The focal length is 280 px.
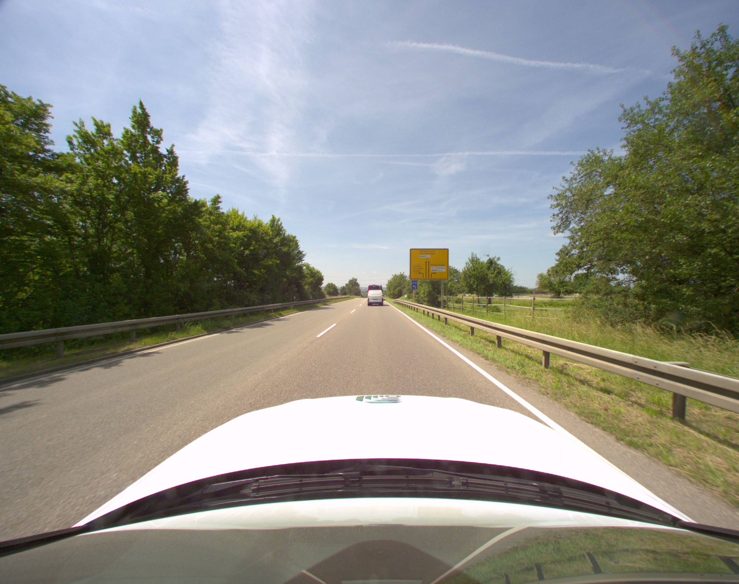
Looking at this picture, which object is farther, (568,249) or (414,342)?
(568,249)

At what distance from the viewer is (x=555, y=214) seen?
8.85 meters

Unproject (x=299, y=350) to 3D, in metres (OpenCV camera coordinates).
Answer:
(-2.07, 1.62, 7.61)

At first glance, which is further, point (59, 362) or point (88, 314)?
point (88, 314)

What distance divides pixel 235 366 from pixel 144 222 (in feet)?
32.7

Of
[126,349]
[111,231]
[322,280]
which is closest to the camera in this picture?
[126,349]

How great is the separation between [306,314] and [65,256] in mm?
12480

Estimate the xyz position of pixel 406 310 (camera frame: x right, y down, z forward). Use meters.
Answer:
(2.46, 1.53, 21.37)

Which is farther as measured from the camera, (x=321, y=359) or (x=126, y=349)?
(x=126, y=349)

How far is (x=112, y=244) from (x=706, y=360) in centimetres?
1770

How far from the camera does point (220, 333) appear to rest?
11229 mm

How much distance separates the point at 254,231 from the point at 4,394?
20.6 metres

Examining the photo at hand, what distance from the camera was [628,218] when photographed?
6.97m

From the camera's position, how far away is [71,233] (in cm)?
1171

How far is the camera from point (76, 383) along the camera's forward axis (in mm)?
5044

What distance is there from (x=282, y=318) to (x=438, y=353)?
13.3 meters

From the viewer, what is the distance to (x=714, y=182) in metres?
5.76

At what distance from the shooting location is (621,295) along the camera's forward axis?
11.8m

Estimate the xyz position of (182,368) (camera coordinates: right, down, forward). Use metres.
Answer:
(-4.08, 1.64, 5.87)

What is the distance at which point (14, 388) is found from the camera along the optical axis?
487 cm

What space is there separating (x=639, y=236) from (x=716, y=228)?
1.15m

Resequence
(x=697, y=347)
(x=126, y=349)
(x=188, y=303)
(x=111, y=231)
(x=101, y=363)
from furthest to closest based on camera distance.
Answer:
(x=188, y=303)
(x=111, y=231)
(x=126, y=349)
(x=101, y=363)
(x=697, y=347)

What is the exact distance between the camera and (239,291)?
84.6ft
